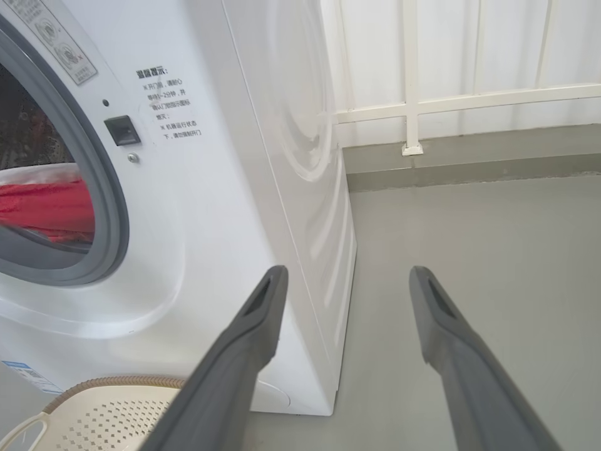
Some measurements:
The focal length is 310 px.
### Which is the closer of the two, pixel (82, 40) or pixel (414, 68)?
Pixel (82, 40).

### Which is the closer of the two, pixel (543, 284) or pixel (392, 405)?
Pixel (392, 405).

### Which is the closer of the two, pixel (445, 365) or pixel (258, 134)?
Pixel (445, 365).

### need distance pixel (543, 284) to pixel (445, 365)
66.3 centimeters.

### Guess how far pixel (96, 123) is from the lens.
25.8 centimeters.

